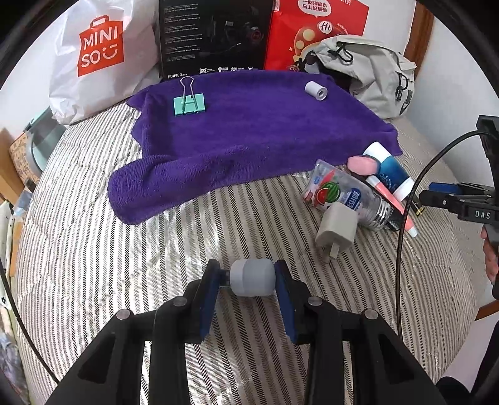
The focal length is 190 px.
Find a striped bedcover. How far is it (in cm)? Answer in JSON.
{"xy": [93, 249], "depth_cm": 12.6}
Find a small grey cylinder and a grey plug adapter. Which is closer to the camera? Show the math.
Small grey cylinder: pixel (252, 278), depth ≈ 10.3 cm
Grey plug adapter: pixel (337, 230), depth ≈ 12.6 cm
Compare the depths: 10.3 < 12.6
Answer: small grey cylinder
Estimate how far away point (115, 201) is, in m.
0.116
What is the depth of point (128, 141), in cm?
20.0
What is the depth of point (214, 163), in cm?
13.9
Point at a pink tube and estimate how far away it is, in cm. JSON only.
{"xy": [393, 199], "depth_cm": 16.7}
